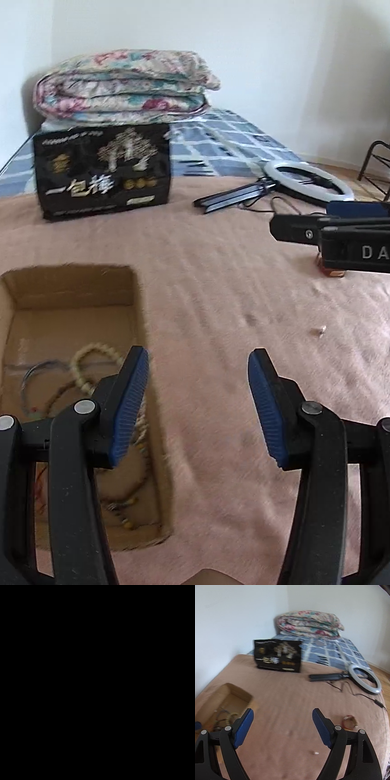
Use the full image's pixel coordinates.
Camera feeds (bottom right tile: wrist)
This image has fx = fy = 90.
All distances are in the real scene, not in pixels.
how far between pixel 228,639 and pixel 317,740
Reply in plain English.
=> approx 69.9 centimetres
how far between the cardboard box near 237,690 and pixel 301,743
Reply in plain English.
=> approx 27.8 centimetres
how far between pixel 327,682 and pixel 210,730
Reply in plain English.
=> approx 51.7 centimetres
